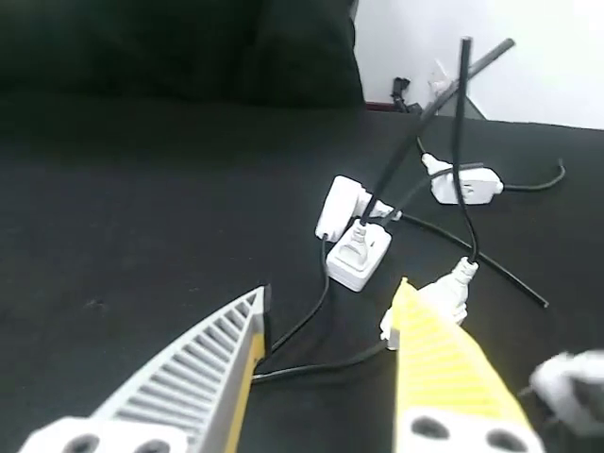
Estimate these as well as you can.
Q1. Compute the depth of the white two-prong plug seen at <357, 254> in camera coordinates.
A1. About 28.0 centimeters

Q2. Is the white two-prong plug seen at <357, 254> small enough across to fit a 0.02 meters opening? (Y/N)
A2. N

